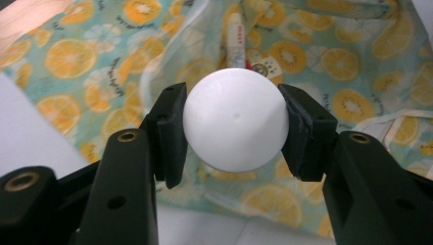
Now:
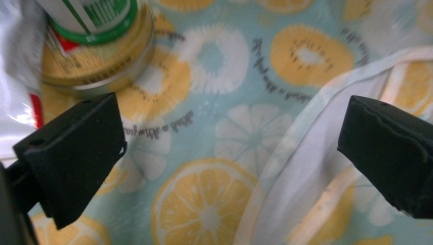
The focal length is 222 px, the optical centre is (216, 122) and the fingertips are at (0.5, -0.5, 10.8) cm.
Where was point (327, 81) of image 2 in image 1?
[360, 121]
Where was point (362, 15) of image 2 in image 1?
[382, 90]
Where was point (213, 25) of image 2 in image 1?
[304, 83]
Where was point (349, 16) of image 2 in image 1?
[376, 88]
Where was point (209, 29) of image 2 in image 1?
[302, 85]
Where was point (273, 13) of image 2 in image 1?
[335, 80]
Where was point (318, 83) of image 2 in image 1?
[355, 121]
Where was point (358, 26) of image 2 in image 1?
[380, 94]
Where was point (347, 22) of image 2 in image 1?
[374, 91]
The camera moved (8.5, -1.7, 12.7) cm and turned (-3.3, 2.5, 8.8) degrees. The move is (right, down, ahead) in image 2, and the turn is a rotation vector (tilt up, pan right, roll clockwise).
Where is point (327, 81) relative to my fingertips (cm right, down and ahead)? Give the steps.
Match in image 1: (360, 121)
Lens distortion: small, but the parallax is too slight for a reliable depth
Estimated depth ≈ 12.7 cm
Right of the camera = (x − centre x) × depth ÷ focal length = (327 − 216) × 12.7 ÷ 222 = 6.3 cm
Down from the camera = (y − centre y) × depth ÷ focal length = (81 − 122) × 12.7 ÷ 222 = -2.3 cm
From the fingertips = (right, down, depth) − fingertips = (6.3, -2.3, 12.7) − (0.5, -0.5, 10.8) = (5.8, -1.8, 1.9) cm
Between the fingers? no
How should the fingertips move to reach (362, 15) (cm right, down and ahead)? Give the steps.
Match in image 1: (382, 90)
Lens distortion: small
With the camera's turn undone = (382, 90) rotated by (3.3, -2.5, -8.8) degrees = (362, 54)
Shift in y = 54 − 15 = 39 px
Pixels from centre = 54 − 122 = -68 px
Depth = (focal length × move down − pixels from centre × move ahead) ÷ shift = (222 × (-1.7) − (-68) × 12.7) ÷ 39 = (-377.4 − (-863.6)) ÷ 39 = 486.2 ÷ 39 = 12.5 cm
Right of the camera = (x − centre x) × depth ÷ focal length = (362 − 216) × 12.5 ÷ 222 = 8.2 cm
Down from the camera = (y − centre y) × depth ÷ focal length = (15 − 122) × 12.5 ÷ 222 = -6.0 cm
From the fingertips = (right, down, depth) − fingertips = (8.2, -6.0, 12.5) − (0.5, -0.5, 10.8) = (7.7, -5.5, 1.7) cm
Between the fingers? no
